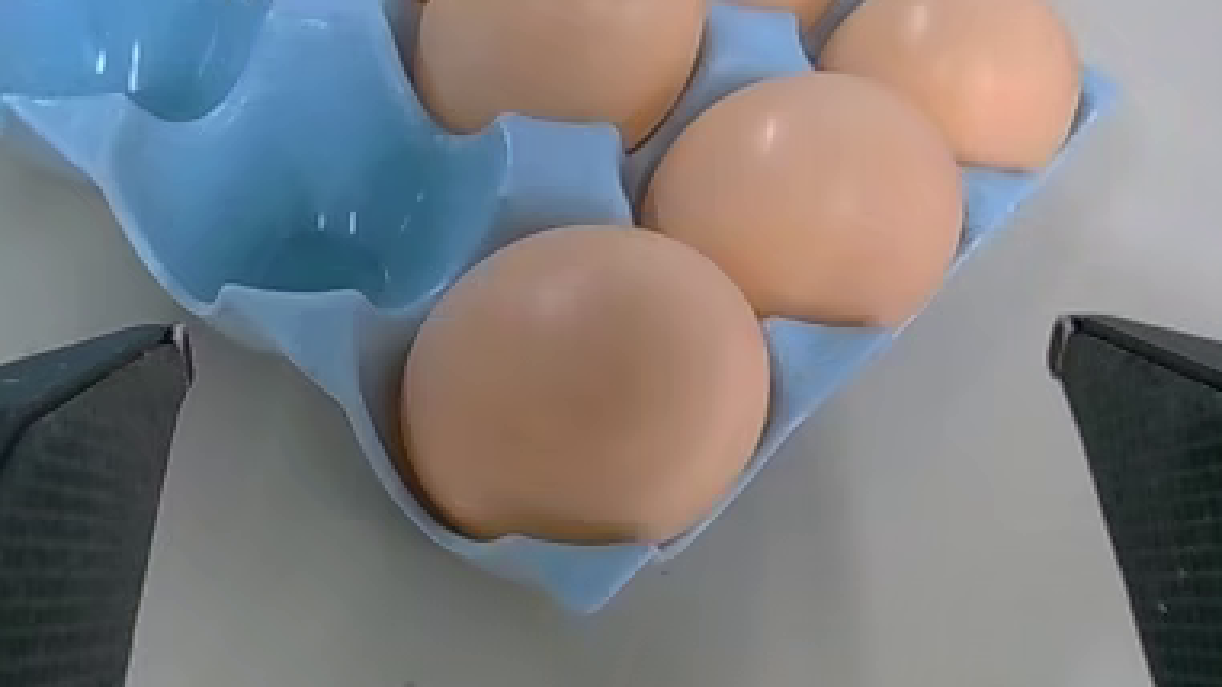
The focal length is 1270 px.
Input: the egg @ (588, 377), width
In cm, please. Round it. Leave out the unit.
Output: 4
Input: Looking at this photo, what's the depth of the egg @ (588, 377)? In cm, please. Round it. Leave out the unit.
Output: 14
